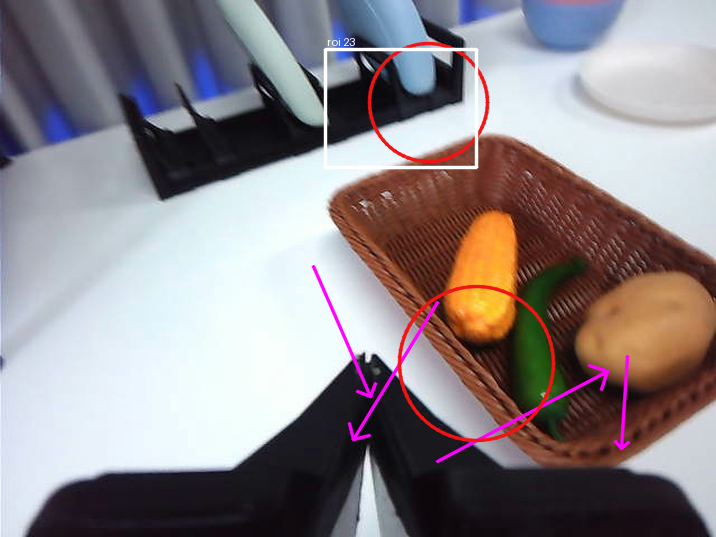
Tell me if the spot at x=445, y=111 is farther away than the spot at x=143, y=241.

yes

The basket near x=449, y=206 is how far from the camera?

492 millimetres

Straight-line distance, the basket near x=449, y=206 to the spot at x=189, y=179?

296 millimetres

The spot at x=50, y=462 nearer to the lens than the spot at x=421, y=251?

yes

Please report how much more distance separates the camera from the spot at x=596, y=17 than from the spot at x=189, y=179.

140 millimetres

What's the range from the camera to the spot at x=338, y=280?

457 millimetres

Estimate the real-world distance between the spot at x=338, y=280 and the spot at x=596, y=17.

568 millimetres

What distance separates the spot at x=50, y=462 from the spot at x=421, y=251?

325 millimetres

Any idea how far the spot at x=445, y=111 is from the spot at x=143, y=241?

406 millimetres

